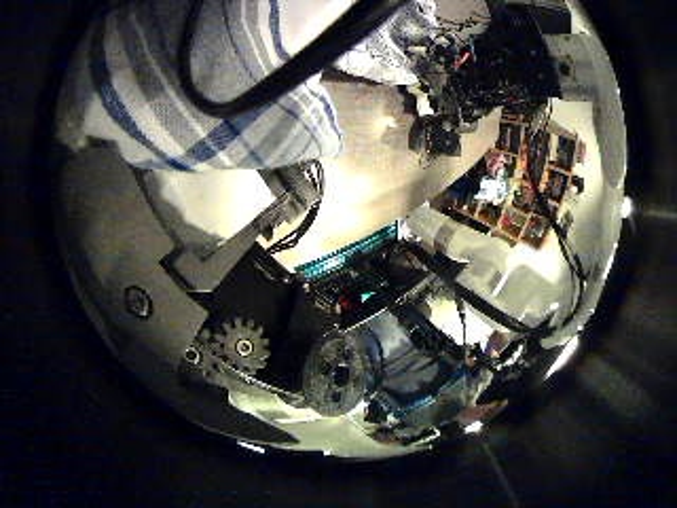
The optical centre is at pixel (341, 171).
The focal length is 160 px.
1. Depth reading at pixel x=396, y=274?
About 18.3 inches
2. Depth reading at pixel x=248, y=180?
About 6.9 inches
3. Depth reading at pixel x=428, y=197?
About 13.9 inches
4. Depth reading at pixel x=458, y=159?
About 14.8 inches
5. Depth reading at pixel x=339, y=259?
About 15.8 inches
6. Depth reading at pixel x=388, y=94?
About 8.8 inches
